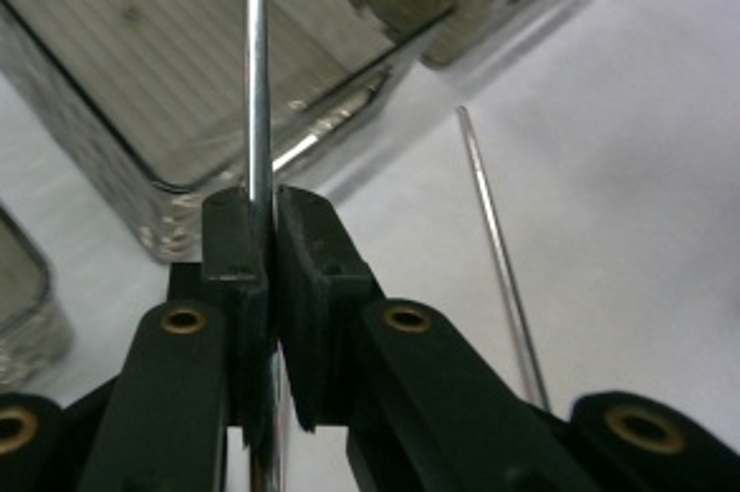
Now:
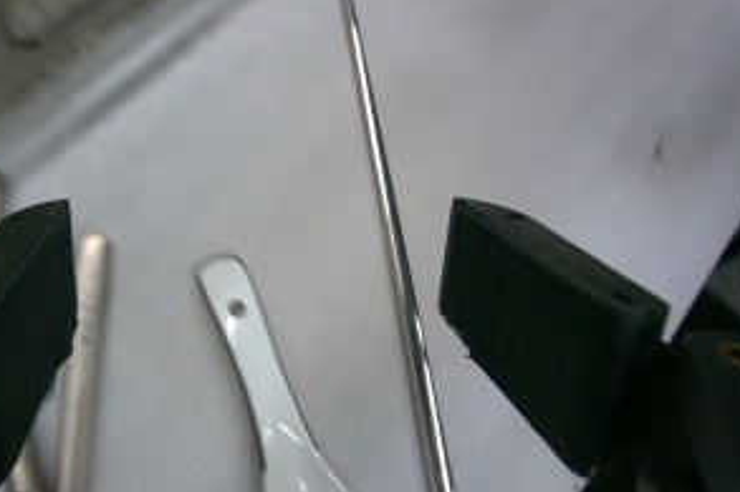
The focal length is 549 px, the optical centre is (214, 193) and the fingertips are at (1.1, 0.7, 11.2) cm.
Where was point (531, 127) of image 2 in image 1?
[646, 277]
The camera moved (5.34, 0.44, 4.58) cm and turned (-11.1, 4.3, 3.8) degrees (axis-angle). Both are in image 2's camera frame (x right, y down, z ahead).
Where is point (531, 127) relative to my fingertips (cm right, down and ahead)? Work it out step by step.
Same point in image 1: (646, 277)
Lens distortion: small
Corrected for the turn = (646, 277) rotated by (11.1, -4.3, -3.8) degrees = (582, 143)
Disparity in x = 582 - 531 = 51 px
Pixels from centre = 582 - 214 = 368 px
Depth = (focal length * move right - pixels from centre * move ahead) / disparity = (549 * 5.34 - 368 * 4.58) / 51 = (2931.66 - 1685.44) / 51 = 1246.22 / 51 = 24.4 cm
Right of the camera ~ 14.3 cm
Down from the camera ~ -2.9 cm
From the fingertips = (right, down, depth) - fingertips = (14.3, -2.9, 24.4) - (1.1, 0.7, 11.2) = (13.2, -3.6, 13.2) cm
Between the fingers? no
